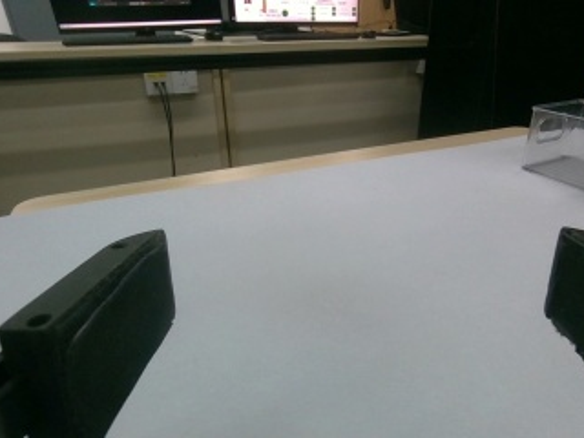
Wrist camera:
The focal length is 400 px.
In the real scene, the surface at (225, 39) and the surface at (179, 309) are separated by 156.1 centimeters, point to point.
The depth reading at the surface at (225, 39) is 159.9 centimeters.
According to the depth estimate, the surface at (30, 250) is 33.0 centimeters from the camera.
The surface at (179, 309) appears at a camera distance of 25.8 centimeters.
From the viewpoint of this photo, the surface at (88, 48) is 123.8 centimeters away.
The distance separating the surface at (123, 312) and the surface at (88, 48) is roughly 140.7 centimeters.
